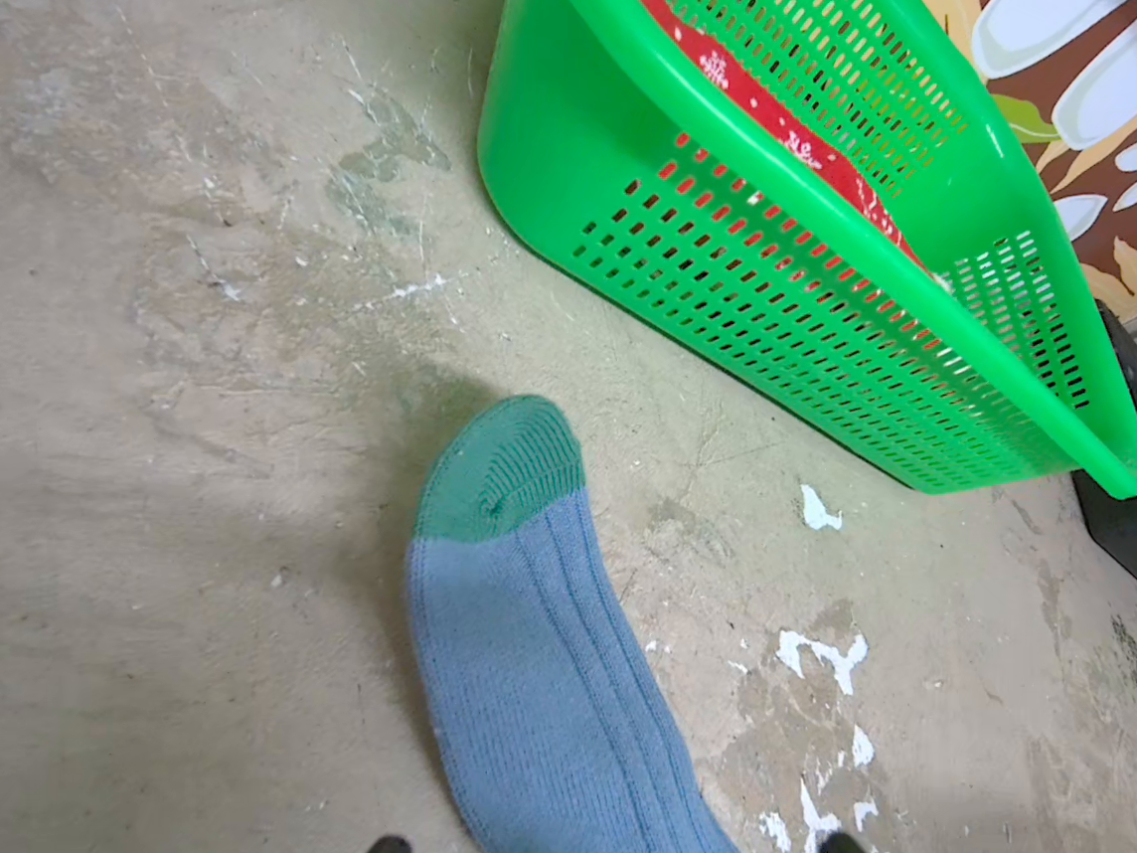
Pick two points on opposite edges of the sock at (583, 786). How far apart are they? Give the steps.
Physical span ≈ 6.1 cm
Opposite edges: (471, 831), (684, 746)
Apparent span = √((684 − 471)² + (831 − 746)²) = 229 px
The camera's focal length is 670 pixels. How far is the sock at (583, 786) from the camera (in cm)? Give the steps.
Depth = focal length × physical span ÷ apparent span = 670 × 6.1 ÷ 229 = 17.8 cm
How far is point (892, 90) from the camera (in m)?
0.405
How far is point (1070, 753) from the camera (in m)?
0.390
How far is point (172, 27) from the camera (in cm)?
18.9
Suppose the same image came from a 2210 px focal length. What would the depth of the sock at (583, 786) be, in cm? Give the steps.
Depth = focal length × physical span ÷ apparent span = 2210 × 6.1 ÷ 229 = 58.9 cm
